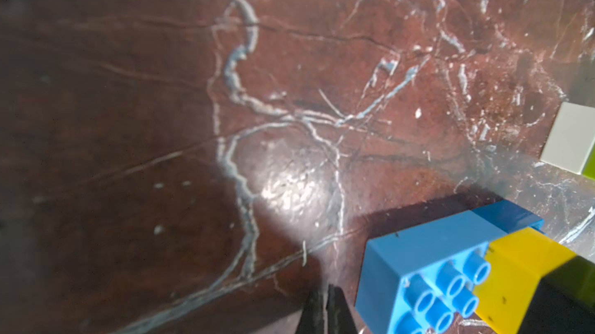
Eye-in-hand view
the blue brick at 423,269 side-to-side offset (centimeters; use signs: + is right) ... +3.3
